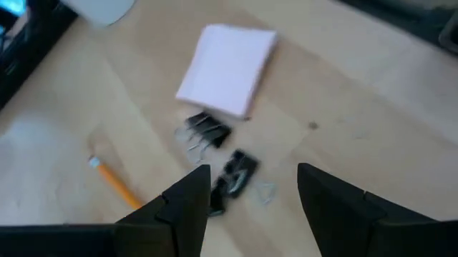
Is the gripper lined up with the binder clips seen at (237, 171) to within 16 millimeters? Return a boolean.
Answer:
false
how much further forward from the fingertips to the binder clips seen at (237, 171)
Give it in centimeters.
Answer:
5.2 centimeters or so.
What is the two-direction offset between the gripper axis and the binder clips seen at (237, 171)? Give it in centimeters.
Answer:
It's 0.5 centimeters to the left and 3.0 centimeters down.
